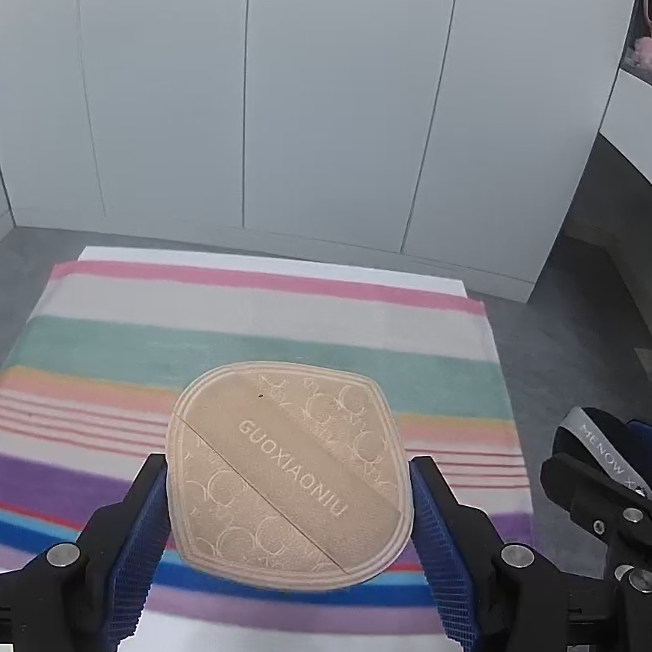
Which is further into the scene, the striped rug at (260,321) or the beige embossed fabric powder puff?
Looks like the striped rug.

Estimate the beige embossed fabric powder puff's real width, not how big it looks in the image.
My estimate is 59 millimetres.

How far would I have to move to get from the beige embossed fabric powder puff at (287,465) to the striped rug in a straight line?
Around 428 millimetres.

